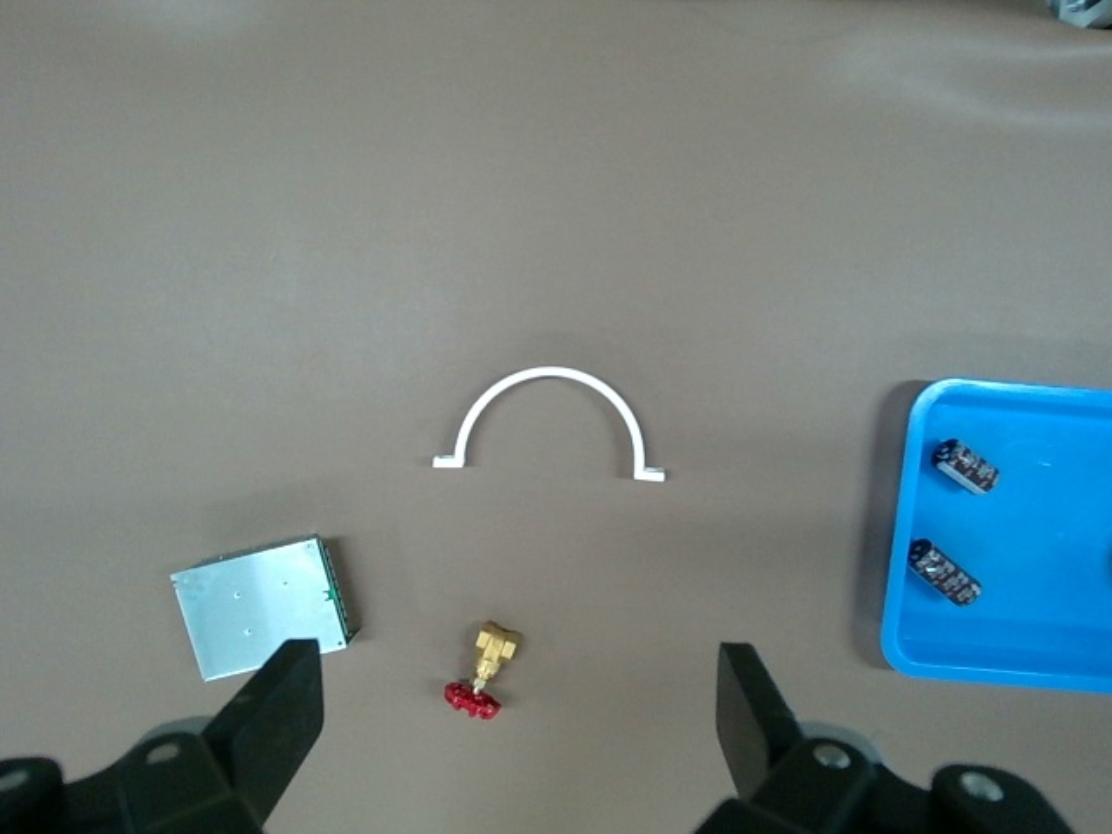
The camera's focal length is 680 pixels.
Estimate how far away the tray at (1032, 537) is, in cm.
59.5
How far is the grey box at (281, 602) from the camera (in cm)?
58.5
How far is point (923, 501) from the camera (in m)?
0.602
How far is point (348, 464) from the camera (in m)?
0.598
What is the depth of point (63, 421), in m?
0.592
